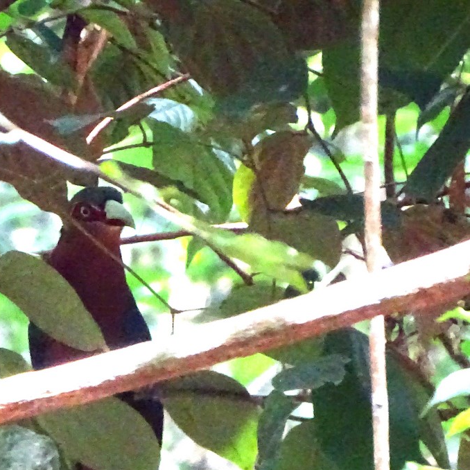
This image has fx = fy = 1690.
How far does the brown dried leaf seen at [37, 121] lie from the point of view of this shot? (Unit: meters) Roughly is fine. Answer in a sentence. The brown dried leaf seen at [37, 121] sits 1.4 m from the camera.
